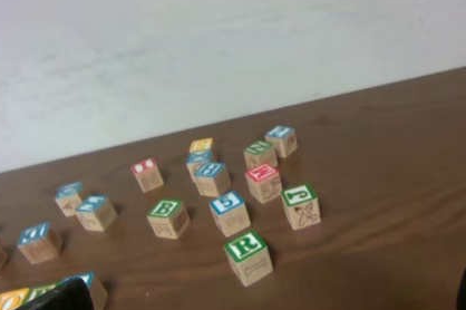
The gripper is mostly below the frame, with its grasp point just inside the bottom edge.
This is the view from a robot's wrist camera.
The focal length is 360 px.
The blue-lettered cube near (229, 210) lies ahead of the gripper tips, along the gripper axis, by 241mm.
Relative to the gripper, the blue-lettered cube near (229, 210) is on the left.
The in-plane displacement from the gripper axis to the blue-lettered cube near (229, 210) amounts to 38mm to the left and 109mm down.
